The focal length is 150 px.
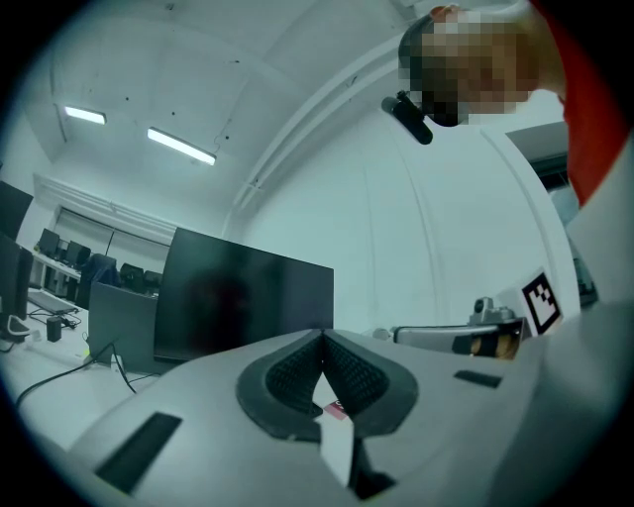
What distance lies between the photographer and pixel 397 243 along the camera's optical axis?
71.6cm

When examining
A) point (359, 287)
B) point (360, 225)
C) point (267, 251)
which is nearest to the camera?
point (359, 287)

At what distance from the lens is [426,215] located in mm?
639

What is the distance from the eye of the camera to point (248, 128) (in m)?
1.81

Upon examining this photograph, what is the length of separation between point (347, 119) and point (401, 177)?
4.499 feet

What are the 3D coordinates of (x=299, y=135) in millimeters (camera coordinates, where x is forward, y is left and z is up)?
(1460, 221, 1381)

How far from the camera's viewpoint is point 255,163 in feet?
8.01

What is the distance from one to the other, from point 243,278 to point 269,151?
195.2 centimetres

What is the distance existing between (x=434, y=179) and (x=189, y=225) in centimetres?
357.1

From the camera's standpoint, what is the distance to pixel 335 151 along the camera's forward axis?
1.40 meters

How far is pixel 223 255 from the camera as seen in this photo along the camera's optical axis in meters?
0.40

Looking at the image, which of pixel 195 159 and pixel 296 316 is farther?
pixel 195 159

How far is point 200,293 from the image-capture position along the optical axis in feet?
1.10

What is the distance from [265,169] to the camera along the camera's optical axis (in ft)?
6.63

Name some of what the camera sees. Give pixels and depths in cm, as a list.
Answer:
- dark monitor [243,297]: 40.9 cm

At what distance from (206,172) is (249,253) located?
130.69 inches

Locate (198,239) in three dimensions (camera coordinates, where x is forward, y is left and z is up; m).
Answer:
(0.362, 0.347, 0.042)

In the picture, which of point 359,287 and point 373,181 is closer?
point 359,287
